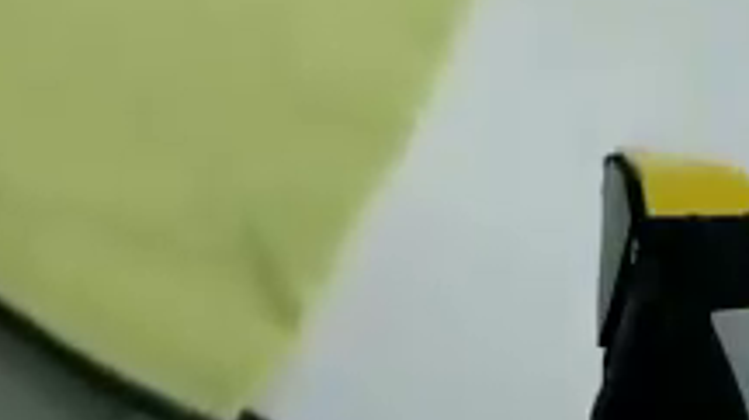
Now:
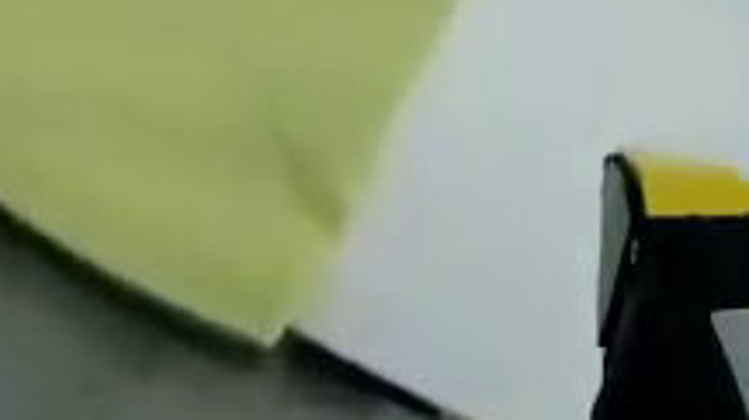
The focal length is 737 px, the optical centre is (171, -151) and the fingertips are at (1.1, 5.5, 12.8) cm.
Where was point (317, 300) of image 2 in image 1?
[273, 386]
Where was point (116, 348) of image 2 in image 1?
[85, 419]
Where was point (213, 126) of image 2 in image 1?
[184, 229]
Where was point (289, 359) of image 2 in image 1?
out of view
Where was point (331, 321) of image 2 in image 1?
[284, 404]
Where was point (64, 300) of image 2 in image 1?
[38, 374]
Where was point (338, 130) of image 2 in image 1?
[298, 237]
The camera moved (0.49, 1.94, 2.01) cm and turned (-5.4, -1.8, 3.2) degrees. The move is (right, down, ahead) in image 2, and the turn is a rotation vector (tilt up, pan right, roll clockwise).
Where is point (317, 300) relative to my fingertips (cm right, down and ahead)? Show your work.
Same point in image 1: (273, 386)
Lens distortion: too large to triangulate
Depth by eye ~ 15.6 cm
Right of the camera ~ 3.6 cm
Down from the camera ~ 11.2 cm
Offset = (right, down, depth) - fingertips = (3.6, 11.2, 15.6) - (1.1, 5.5, 12.8) = (2.5, 5.7, 2.8) cm
Between the fingers? no
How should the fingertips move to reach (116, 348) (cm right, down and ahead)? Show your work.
Same point in image 1: (85, 419)
Lens distortion: too large to triangulate
Depth by eye ~ 15.5 cm
Right of the camera ~ -1.4 cm
Down from the camera ~ 12.6 cm
Offset = (right, down, depth) - fingertips = (-1.4, 12.6, 15.5) - (1.1, 5.5, 12.8) = (-2.5, 7.1, 2.7) cm
Between the fingers? no
